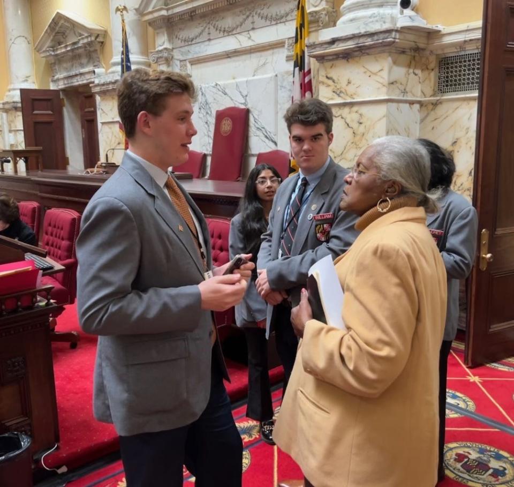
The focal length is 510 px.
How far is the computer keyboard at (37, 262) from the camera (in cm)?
301.6
